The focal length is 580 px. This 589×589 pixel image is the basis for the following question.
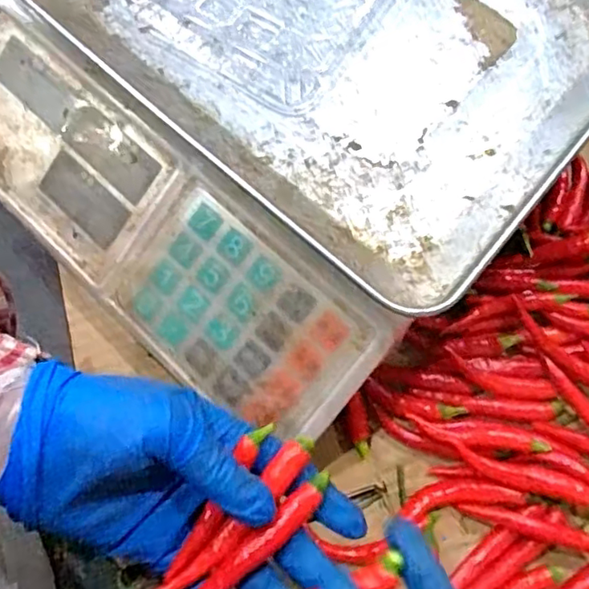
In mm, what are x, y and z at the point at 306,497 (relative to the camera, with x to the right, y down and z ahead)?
(5, 83, 264)

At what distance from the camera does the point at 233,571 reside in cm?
25.7

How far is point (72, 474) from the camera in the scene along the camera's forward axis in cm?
23.6

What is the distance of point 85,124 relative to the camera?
1.070 feet

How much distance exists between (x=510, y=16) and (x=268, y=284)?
200 millimetres

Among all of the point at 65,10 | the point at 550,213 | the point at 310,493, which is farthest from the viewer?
the point at 550,213

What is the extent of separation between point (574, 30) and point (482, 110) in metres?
0.076

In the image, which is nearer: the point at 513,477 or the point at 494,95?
the point at 494,95

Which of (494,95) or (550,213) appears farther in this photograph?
(550,213)

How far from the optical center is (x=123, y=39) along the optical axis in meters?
0.292

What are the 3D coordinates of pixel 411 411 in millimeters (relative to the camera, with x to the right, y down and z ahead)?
(65, 63, 345)

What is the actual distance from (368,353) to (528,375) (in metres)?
0.116

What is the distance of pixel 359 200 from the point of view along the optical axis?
0.275 meters

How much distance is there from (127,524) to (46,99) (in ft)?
0.776

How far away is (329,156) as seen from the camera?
28.2 cm

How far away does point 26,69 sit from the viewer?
335 mm

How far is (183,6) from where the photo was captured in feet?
0.987

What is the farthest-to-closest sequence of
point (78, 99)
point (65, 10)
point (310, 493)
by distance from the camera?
point (78, 99) → point (65, 10) → point (310, 493)

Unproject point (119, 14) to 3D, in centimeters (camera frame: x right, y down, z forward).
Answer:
(-9.6, -15.4, 29.6)

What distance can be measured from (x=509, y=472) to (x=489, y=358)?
6.0 centimetres

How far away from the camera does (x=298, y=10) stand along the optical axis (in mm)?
303

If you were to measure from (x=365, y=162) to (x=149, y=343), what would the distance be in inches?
6.22

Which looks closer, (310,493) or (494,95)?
(310,493)
